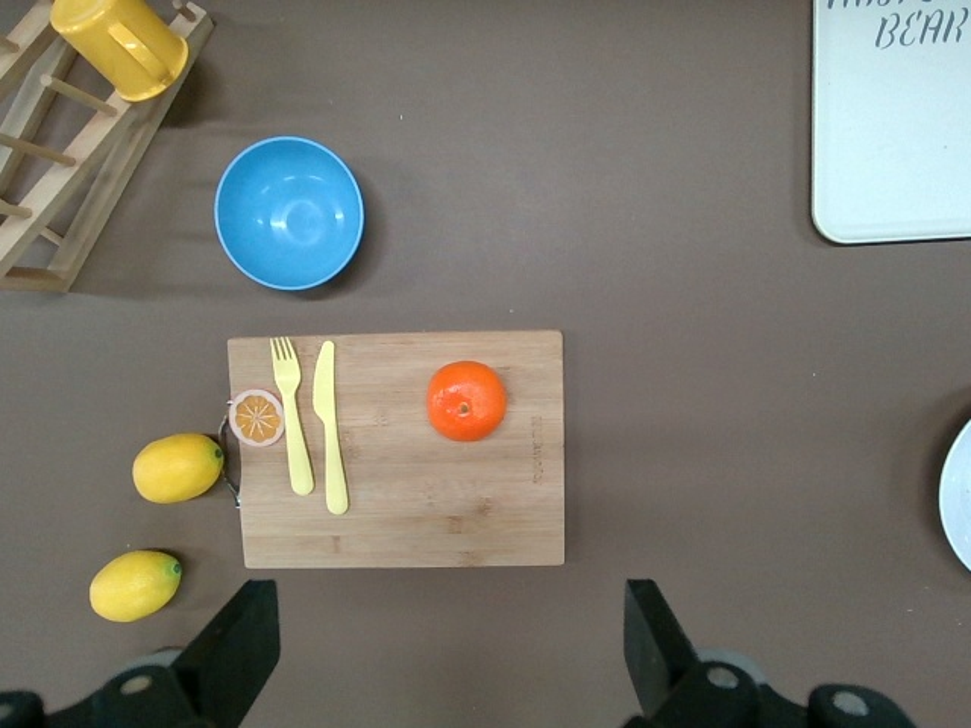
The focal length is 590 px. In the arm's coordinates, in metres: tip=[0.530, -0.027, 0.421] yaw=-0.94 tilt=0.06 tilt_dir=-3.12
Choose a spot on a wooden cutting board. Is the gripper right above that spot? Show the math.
Wooden cutting board: pixel (436, 501)
Where the gripper would land: (494, 380)
Gap right in the image: about -0.062 m
Gap up in the image: about -0.128 m
Image right, in the arm's axes = (cos(yaw), sin(yaw)) = (cos(-0.94), sin(-0.94)) = (0.590, -0.808)
Image up, in the arm's axes = (-sin(yaw), cos(yaw)) = (0.808, 0.590)
Move = gap right * image right + gap up * image up = -0.062 * (0.590, -0.808) + (-0.128) * (0.808, 0.590) = (-0.140, -0.025) m
Goal = tip + move = (0.530, -0.027) + (-0.140, -0.025) = (0.390, -0.052) m
Distance to move = sqrt((-0.140)^2 + (-0.025)^2) = 0.142 m
Lined up (within 0.02 m)? 0.142 >= 0.02, so no
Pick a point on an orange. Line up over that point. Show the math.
Orange: pixel (466, 393)
Where the gripper would land: (494, 380)
Gap right in the image: about -0.025 m
Gap up in the image: about -0.009 m
Image right, in the arm's axes = (cos(yaw), sin(yaw)) = (cos(-0.94), sin(-0.94)) = (0.590, -0.808)
Image up, in the arm's axes = (-sin(yaw), cos(yaw)) = (0.808, 0.590)
Move = gap right * image right + gap up * image up = -0.025 * (0.590, -0.808) + (-0.009) * (0.808, 0.590) = (-0.022, 0.015) m
Goal = tip + move = (0.530, -0.027) + (-0.022, 0.015) = (0.508, -0.012) m
Distance to move = sqrt((-0.022)^2 + 0.015^2) = 0.027 m
Lined up before moving (within 0.02 m)? 0.027 >= 0.02, so no
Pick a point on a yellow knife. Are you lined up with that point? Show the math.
Yellow knife: pixel (325, 395)
Where the gripper would land: (494, 380)
Gap right in the image: about -0.168 m
Gap up in the image: about -0.017 m
Image right, in the arm's axes = (cos(yaw), sin(yaw)) = (cos(-0.94), sin(-0.94)) = (0.590, -0.808)
Image up, in the arm's axes = (-sin(yaw), cos(yaw)) = (0.808, 0.590)
Move = gap right * image right + gap up * image up = -0.168 * (0.590, -0.808) + (-0.017) * (0.808, 0.590) = (-0.113, 0.126) m
Goal = tip + move = (0.530, -0.027) + (-0.113, 0.126) = (0.417, 0.099) m
Distance to move = sqrt((-0.113)^2 + 0.126^2) = 0.169 m
Lined up (within 0.02 m)? 0.169 >= 0.02, so no
